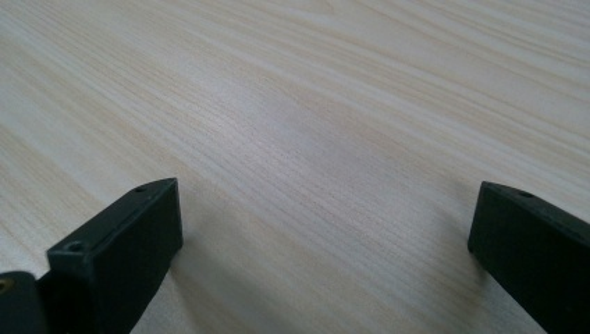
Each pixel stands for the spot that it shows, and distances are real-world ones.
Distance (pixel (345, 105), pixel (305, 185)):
40 mm
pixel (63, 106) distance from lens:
124 mm
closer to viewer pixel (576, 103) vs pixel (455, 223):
pixel (455, 223)
